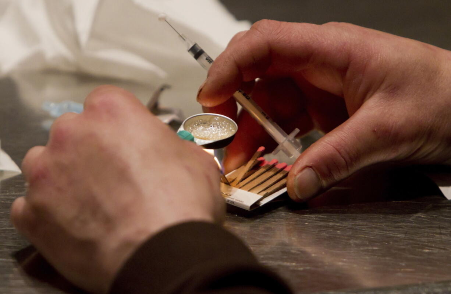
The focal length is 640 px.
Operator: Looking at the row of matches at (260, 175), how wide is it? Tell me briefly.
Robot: Just about 37 mm.
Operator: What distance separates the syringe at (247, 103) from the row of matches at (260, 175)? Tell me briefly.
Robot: It comes to 59 mm.
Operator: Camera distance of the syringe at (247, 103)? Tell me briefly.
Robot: Depth: 425 mm.
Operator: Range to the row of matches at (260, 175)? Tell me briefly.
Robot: It's 389 mm away.
